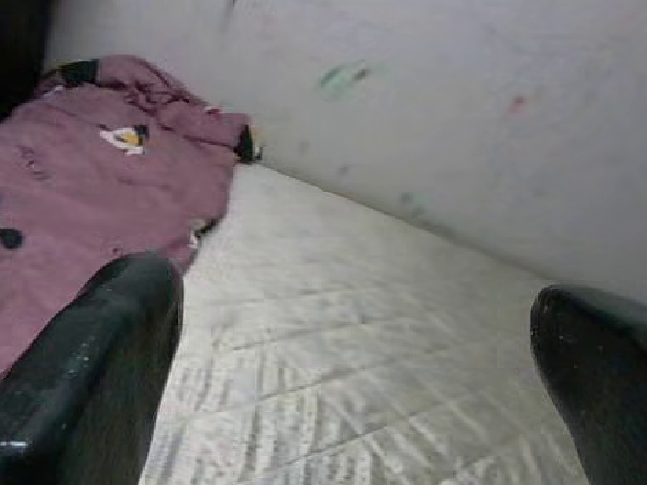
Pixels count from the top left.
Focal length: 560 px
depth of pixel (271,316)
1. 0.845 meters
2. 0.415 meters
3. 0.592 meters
1
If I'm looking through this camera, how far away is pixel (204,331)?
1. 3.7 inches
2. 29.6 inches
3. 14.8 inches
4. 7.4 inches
2
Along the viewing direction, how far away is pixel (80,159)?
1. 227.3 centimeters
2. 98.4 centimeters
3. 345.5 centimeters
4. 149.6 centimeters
2
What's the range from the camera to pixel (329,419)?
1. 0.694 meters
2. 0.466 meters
1
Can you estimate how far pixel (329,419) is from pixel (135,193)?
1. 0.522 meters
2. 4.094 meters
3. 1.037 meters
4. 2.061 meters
1
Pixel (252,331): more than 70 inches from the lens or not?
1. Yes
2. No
2
